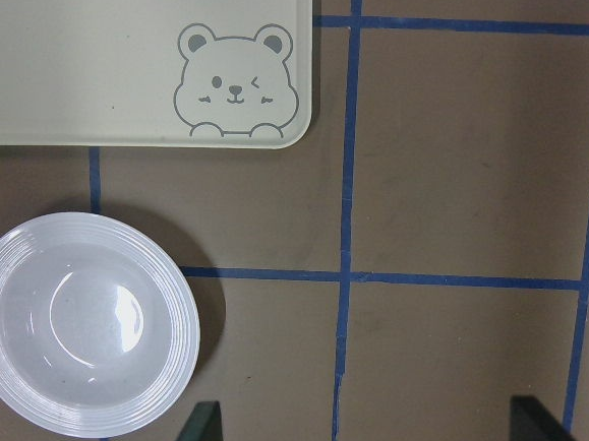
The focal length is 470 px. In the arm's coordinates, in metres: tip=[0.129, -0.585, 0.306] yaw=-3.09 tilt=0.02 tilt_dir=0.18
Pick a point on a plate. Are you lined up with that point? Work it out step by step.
Plate: at (92, 326)
Spot straight below the gripper: (347, 267)
Offset right in the image ~ -0.259 m
Offset up in the image ~ -0.057 m
Image right, in the arm's axes = (cos(yaw), sin(yaw)) = (cos(-3.09), sin(-3.09)) = (-0.999, -0.052)
Image up, in the arm's axes = (-sin(yaw), cos(yaw)) = (0.052, -0.999)
Move = offset right * image right + offset up * image up = -0.259 * (-0.999, -0.052) + (-0.057) * (0.052, -0.999) = (0.256, 0.070) m
Goal = tip + move = (0.129, -0.585) + (0.256, 0.070) = (0.385, -0.515) m
Length of the move = sqrt(0.256**2 + 0.070**2) = 0.265 m
Lined up (within 0.02 m)? 0.265 >= 0.02, so no
